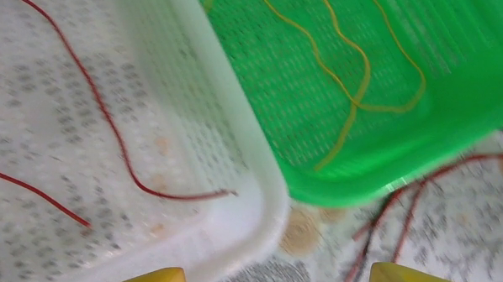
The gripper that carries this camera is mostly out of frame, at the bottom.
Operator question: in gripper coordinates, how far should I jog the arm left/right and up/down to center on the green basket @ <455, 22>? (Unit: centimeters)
The in-plane displacement from the gripper axis to the green basket @ <455, 22> amounts to 17.2 centimetres right and 5.7 centimetres up.
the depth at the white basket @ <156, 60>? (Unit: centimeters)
The white basket @ <156, 60> appears at a camera distance of 27.4 centimetres.
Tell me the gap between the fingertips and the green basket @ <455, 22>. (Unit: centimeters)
The gap from the gripper tips to the green basket @ <455, 22> is around 32.4 centimetres.
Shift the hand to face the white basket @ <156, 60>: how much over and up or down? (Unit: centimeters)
Lining the jaws up with the white basket @ <156, 60> requires a translation of 10.0 centimetres left and 2.9 centimetres up.
